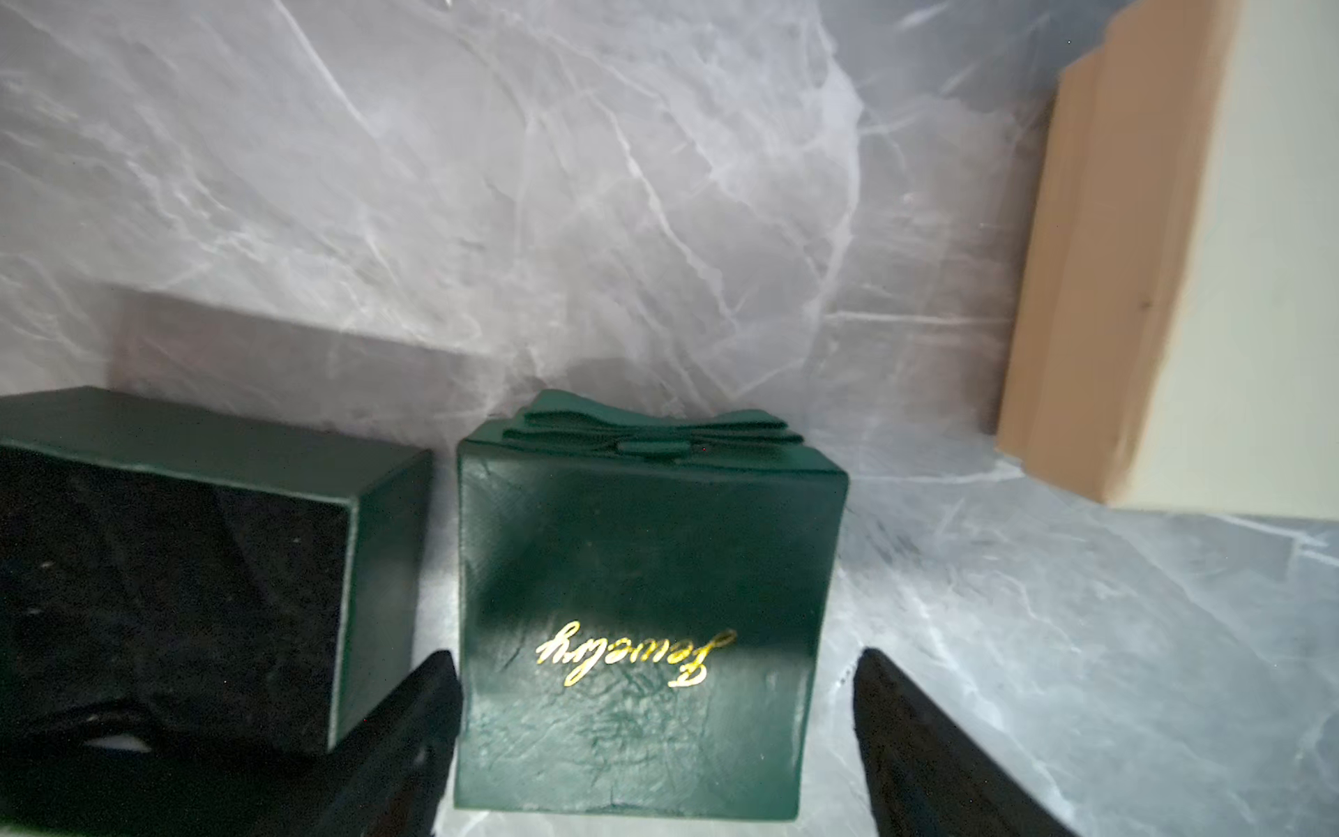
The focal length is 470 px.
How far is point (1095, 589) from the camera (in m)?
0.13
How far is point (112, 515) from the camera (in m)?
0.09
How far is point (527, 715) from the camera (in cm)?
10.7
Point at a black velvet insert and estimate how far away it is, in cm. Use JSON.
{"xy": [174, 585], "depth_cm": 9.8}
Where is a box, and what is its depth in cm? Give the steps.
Location: (648, 536)
Opposite edges: (461, 597), (822, 613)
Size in pixels = sqrt((822 - 461)^2 + (613 - 597)^2) = 361 px
Actual size ≈ 8.0 cm
Depth = focal length * actual size / size in pixels = 470 * 8.0 / 361 = 10.4 cm
